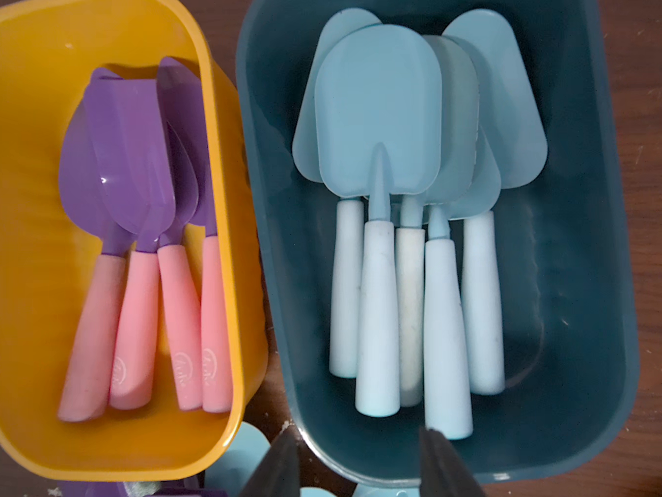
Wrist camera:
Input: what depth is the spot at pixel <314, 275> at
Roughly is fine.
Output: Somewhere near 21 cm.
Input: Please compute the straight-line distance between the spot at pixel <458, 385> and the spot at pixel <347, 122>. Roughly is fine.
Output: Approximately 15 cm.
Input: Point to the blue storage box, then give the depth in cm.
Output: <590, 274>, 17 cm
